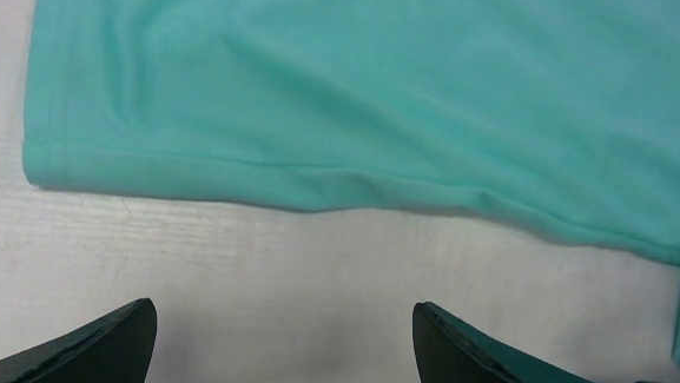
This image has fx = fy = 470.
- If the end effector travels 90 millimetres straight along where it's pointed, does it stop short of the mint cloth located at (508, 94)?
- yep
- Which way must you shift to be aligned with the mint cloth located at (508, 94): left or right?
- right
